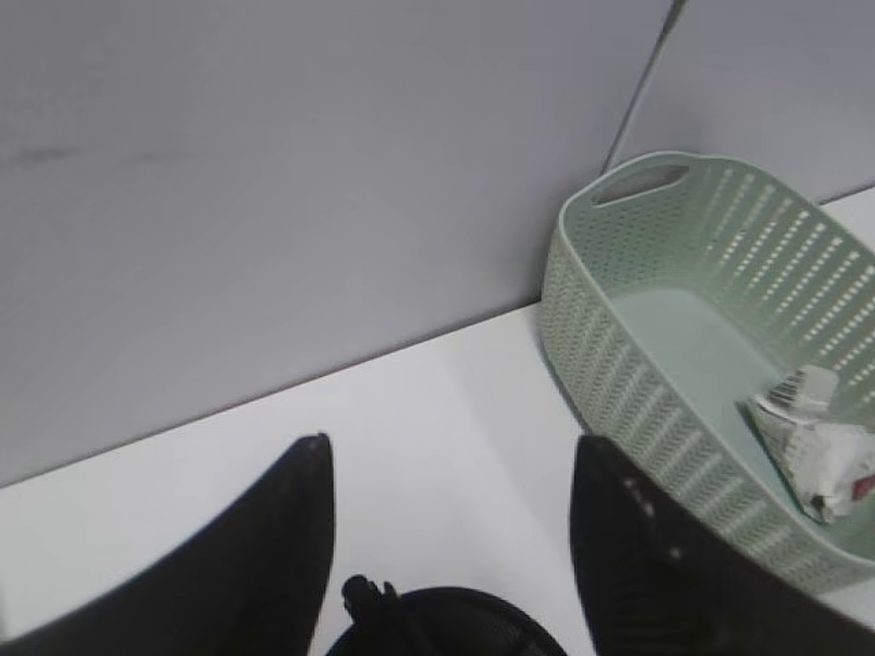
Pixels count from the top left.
Please state the horizontal and vertical adjustment that aligns the gripper's axis with the pen holder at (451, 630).
a) right 0.1 cm, up 9.3 cm b) right 0.1 cm, down 9.3 cm
Answer:
b) right 0.1 cm, down 9.3 cm
Is the target, the waste paper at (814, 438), left or right of where the fingers are?
a) left b) right
Answer:
b) right
Going 2.8 cm along the direction the fingers point: short of the pen holder still?
a) Yes b) No
Answer:
a) Yes
